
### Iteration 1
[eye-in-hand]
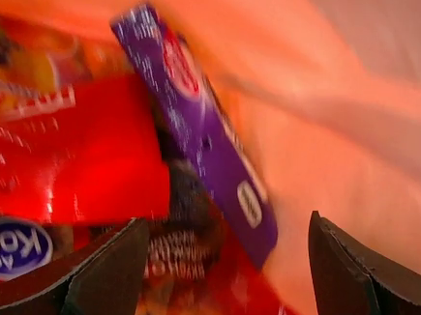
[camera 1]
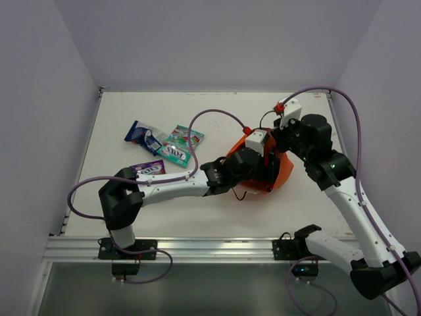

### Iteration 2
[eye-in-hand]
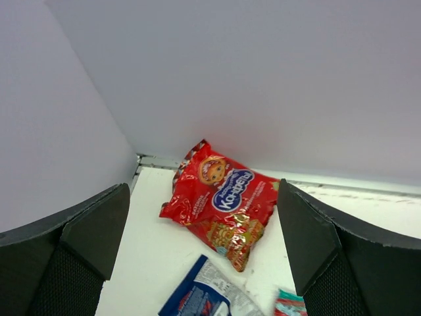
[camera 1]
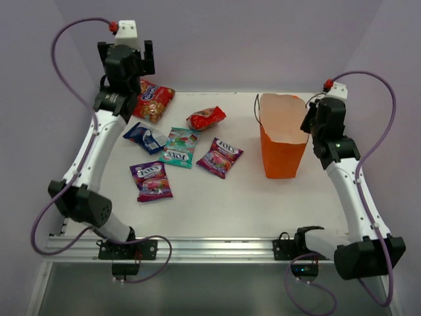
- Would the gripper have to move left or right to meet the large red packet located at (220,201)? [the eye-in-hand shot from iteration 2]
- right
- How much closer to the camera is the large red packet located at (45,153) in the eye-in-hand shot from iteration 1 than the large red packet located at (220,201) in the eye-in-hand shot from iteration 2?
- 30 cm
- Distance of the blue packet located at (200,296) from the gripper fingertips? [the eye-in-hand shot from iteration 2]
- approximately 34 cm
